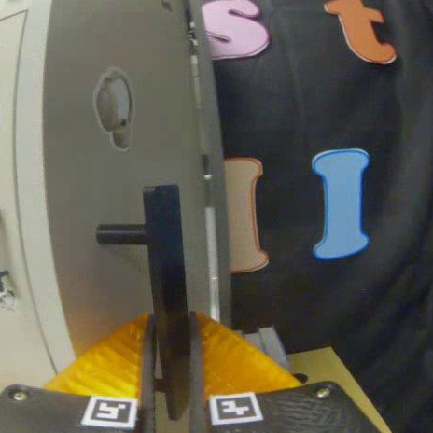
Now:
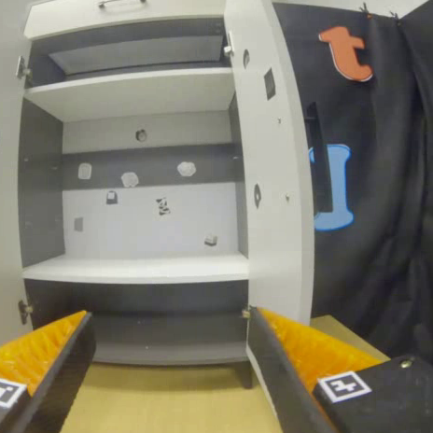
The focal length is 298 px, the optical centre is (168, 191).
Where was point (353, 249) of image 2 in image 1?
[366, 277]
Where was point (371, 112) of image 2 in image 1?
[396, 104]
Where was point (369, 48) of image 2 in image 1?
[389, 22]
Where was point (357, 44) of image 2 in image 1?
[375, 17]
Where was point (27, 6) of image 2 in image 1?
out of view
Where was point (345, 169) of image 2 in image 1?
[361, 180]
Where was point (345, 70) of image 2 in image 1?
[361, 49]
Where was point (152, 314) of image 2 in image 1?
hidden
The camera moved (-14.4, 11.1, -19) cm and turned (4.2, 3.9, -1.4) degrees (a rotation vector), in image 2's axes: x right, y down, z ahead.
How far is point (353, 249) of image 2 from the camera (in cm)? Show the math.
Same point in image 1: (366, 277)
Lens distortion: too large to triangulate
Depth ~ 88.1 cm
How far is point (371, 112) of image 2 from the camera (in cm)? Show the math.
Same point in image 1: (396, 104)
Lens distortion: too large to triangulate
Depth ~ 90.1 cm
